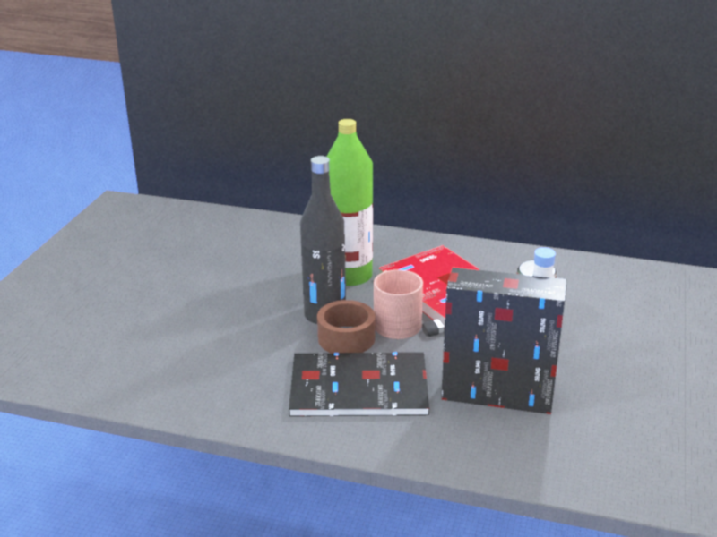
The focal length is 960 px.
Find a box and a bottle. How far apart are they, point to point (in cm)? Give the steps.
Box: at (502, 339), depth ≈ 142.8 cm
Bottle: at (322, 244), depth ≈ 161.2 cm
Gap across the image ≈ 31.1 cm
Depth gap = 161.2 − 142.8 = 18.4 cm
Distance = √(gap across the image² + depth gap²) = √(31.1² + 18.4²) = 36.1 cm
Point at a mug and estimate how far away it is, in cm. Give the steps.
Pixel: (398, 309)
Edge pixels: (398, 270), (398, 338)
Span in pixels = 338 − 270 = 68 px
Physical span ≈ 12.2 cm
Distance = focal length × physical span ÷ span in pixels = 960 × 12.2 ÷ 68 = 172.2 cm
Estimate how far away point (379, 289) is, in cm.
162.7
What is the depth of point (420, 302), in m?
1.65
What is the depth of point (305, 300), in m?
1.69
